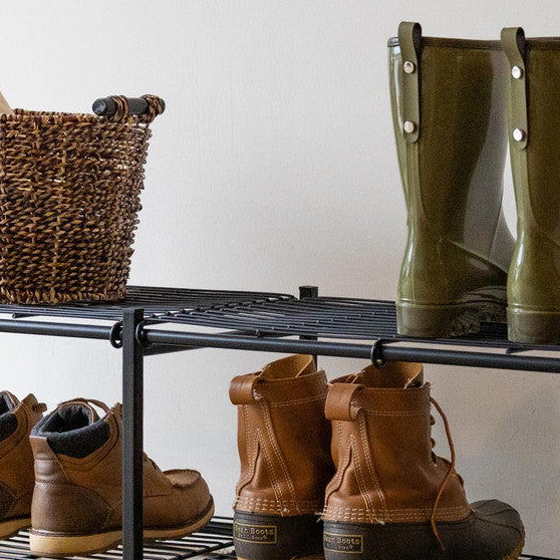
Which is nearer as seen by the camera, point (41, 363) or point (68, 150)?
point (68, 150)

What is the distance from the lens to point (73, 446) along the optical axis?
2332 millimetres

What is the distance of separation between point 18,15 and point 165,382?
2.52 feet

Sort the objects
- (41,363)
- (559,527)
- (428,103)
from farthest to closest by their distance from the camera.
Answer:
(41,363) > (559,527) > (428,103)

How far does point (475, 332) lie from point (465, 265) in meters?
0.09

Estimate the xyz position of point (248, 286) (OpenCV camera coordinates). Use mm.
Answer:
(-58, 12, 2974)

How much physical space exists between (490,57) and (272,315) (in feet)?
1.78

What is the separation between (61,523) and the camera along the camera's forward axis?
7.65 feet

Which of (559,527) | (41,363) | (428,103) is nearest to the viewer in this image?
(428,103)

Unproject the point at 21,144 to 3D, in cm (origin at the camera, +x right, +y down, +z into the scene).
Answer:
(-37, -20, 235)

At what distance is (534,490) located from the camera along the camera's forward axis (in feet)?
8.84

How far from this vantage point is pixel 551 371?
6.19ft

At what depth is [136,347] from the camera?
2220 mm

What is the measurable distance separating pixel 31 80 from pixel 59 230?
0.84 meters

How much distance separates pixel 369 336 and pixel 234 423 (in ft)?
3.02

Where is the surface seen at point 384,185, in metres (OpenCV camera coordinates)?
(0.18, -0.16, 2.81)

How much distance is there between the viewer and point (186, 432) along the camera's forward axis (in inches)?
120

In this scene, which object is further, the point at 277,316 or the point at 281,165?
the point at 281,165

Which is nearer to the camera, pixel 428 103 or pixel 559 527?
pixel 428 103

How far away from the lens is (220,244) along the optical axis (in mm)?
2994

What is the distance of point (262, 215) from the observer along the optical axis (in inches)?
116

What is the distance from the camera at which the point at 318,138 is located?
287 cm

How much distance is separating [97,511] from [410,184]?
0.69 meters
